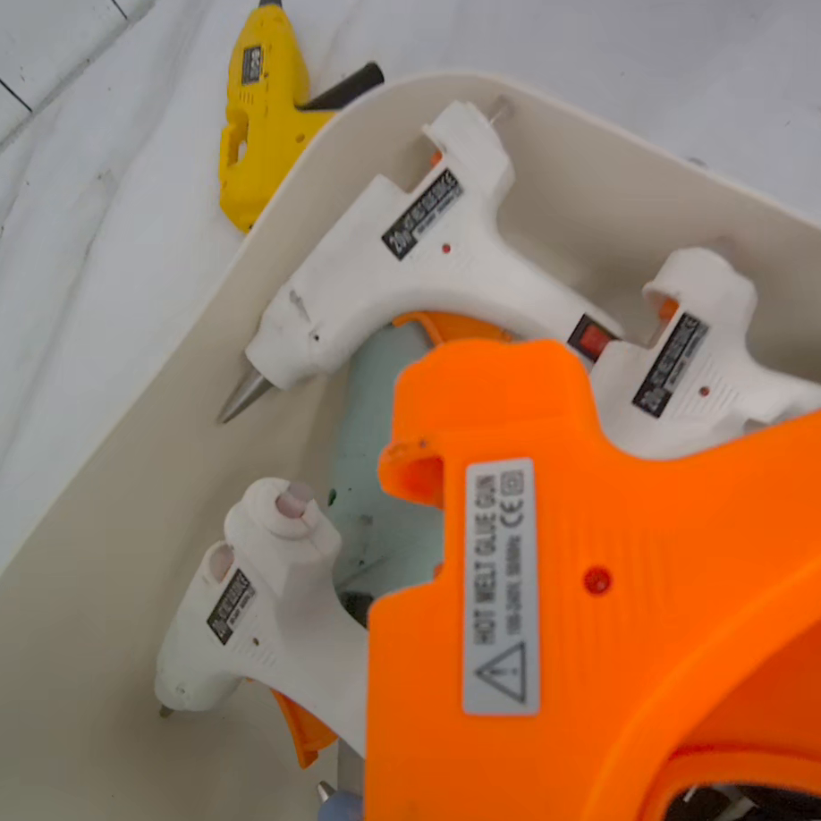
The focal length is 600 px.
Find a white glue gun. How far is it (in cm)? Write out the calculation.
Pixel: (261, 624)
Edges: (265, 685), (311, 492)
Apparent size = sqrt((311 - 265)^2 + (685 - 492)^2) = 198 px
True size: about 5.2 cm
Depth = focal length * true size / apparent size = 600 * 5.2 / 198 = 15.8 cm
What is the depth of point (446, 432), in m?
0.081
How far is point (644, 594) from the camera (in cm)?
6.4
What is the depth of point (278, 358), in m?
0.187
